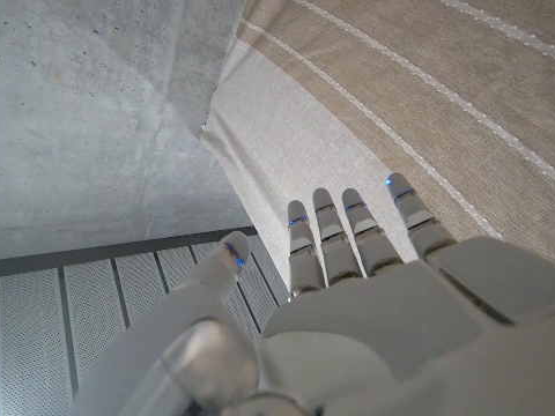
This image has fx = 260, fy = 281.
Between point column 370, row 31 and the grey concrete wall @ column 60, row 105, which is at greater depth?
Answer: Farther: the grey concrete wall @ column 60, row 105
How far into the scene is point column 1, row 201, counting from the camera?
Answer: 1.022 meters or so.
Tell me the distance between the camera and point column 71, row 273.
Answer: That's 1.257 meters.
Distance of point column 54, row 334 from the lens?
Answer: Maybe 1.093 meters.
Estimate the real-world distance between point column 1, row 201 and the grey concrete wall @ column 60, row 105.
Answer: Approximately 0.427 meters.
If I'm looking through this camera, how far away is point column 94, row 185?
Answer: 1.152 meters, roughly.
Point column 42, row 249 vs point column 369, row 80, which is nearer the lens?
Answer: Point column 369, row 80 sits closer.
